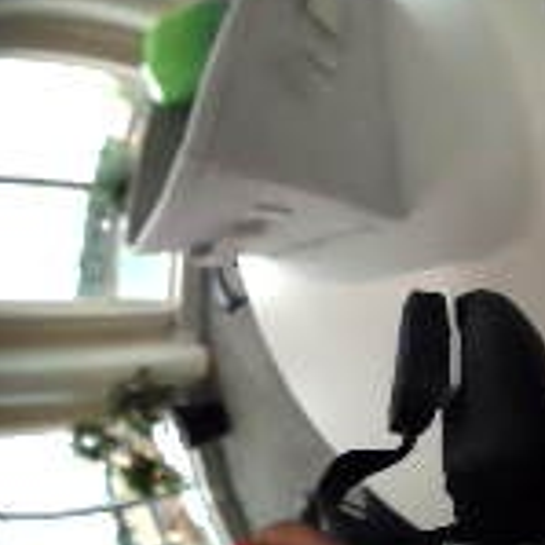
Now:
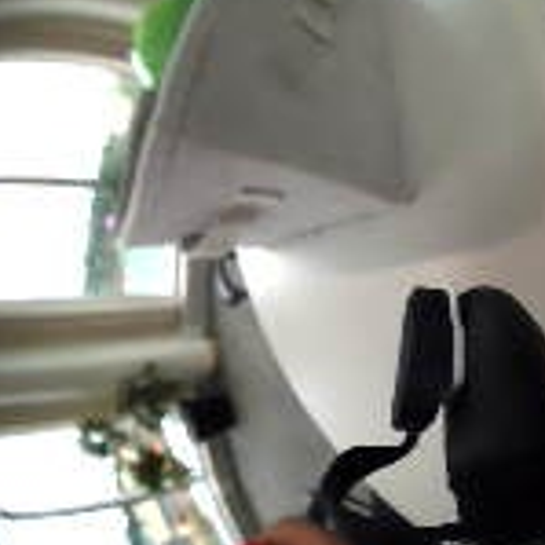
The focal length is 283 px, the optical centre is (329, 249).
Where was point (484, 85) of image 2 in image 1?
[476, 112]
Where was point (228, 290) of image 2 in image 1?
[226, 297]
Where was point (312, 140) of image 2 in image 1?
[320, 164]
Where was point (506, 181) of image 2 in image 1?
[493, 201]
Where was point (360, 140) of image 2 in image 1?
[361, 162]
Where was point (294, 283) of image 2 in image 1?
[293, 291]
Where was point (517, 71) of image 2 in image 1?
[507, 99]
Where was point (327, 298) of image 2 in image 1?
[327, 305]
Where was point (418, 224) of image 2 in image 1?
[413, 239]
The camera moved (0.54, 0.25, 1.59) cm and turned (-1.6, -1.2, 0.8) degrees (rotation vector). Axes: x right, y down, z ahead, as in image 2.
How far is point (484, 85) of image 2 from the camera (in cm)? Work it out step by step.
Match in image 1: (476, 112)
Lens distortion: too large to triangulate
Estimated depth ~ 14.3 cm
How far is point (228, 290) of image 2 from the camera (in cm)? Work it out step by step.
Match in image 1: (226, 297)
Lens distortion: small
With the camera's turn undone = (226, 297) rotated by (1.6, 1.2, -0.8) degrees = (234, 290)
Shift in x = 234 - 228 = 6 px, too small to triangulate
Estimated depth ~ 53.2 cm
